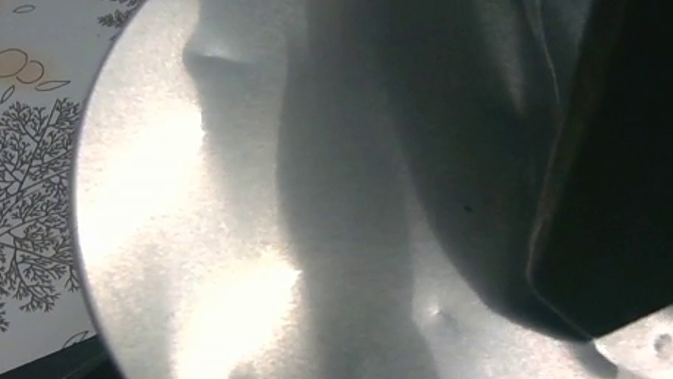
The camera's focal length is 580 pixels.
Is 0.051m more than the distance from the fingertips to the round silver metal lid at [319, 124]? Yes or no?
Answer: No
